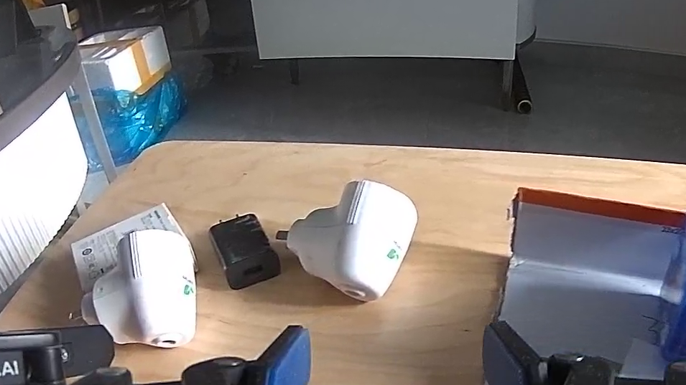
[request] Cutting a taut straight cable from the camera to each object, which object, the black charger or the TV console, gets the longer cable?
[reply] the TV console
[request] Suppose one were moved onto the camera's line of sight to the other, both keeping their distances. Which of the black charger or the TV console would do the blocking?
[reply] the black charger
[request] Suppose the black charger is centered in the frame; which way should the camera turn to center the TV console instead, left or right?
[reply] right
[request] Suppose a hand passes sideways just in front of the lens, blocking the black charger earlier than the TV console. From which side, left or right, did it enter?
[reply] left
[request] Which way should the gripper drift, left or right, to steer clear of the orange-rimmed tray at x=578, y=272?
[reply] left
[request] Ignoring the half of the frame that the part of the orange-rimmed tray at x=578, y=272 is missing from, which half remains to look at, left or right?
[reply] right
